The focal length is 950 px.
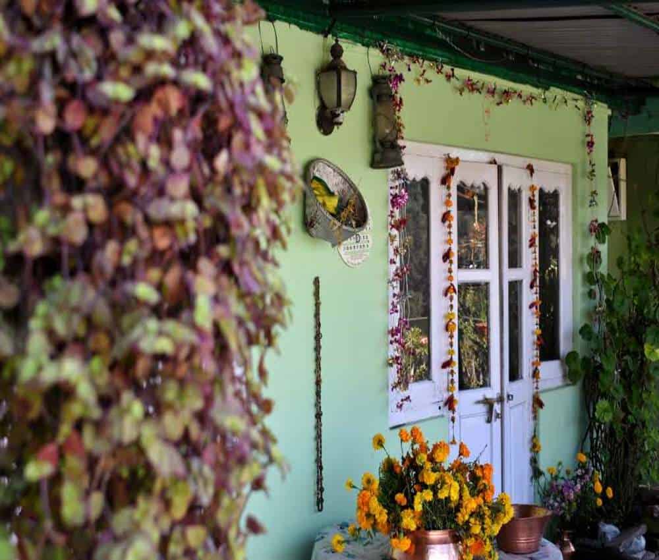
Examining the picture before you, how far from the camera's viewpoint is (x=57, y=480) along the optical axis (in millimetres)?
1361

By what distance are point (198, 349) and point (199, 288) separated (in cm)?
9

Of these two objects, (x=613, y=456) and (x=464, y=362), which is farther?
(x=613, y=456)

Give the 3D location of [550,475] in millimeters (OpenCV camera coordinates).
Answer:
(1352, 1195, 5797)

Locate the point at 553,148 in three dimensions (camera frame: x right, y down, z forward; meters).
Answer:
(1.38, -0.81, 5.86)

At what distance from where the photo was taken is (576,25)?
4.83 meters

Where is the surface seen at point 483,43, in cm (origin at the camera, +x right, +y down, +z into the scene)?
(82, -126, 505)

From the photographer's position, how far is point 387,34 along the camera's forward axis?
4359 mm

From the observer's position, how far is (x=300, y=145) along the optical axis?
12.7 ft

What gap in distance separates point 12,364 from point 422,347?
11.6ft

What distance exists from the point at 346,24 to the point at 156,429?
10.2 feet

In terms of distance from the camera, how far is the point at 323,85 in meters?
3.91

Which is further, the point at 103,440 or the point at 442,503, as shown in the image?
the point at 442,503

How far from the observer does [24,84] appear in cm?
125

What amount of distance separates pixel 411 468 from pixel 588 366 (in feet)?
9.43

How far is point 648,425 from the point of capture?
5.85m

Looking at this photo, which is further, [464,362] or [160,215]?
[464,362]

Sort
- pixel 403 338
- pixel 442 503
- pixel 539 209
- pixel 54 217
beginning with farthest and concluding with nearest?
pixel 539 209 → pixel 403 338 → pixel 442 503 → pixel 54 217

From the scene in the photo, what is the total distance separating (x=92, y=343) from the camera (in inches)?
49.9

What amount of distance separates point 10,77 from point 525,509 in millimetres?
3370

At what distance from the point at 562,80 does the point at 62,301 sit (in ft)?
16.8

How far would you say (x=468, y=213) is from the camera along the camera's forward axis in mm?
5090

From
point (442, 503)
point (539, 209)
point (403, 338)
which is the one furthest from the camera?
point (539, 209)
